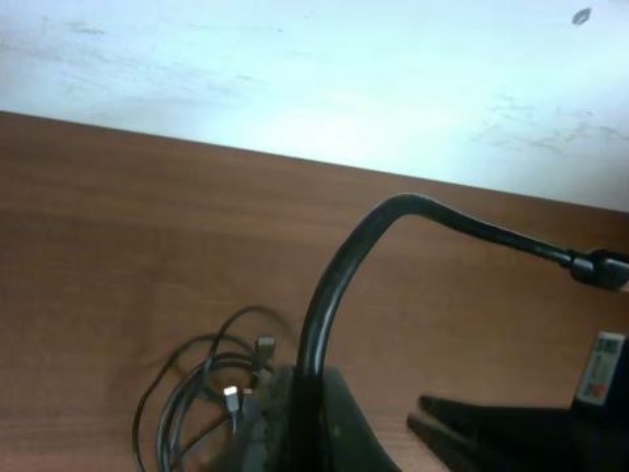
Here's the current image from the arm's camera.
In camera coordinates, the surface at column 562, row 404 has a depth of 63 cm.
Along the camera's viewing axis, the surface at column 67, row 319 is 50 cm out.
The camera sees the surface at column 423, row 178 at a depth of 75 cm.
The depth of the surface at column 199, row 363 is 52 cm.
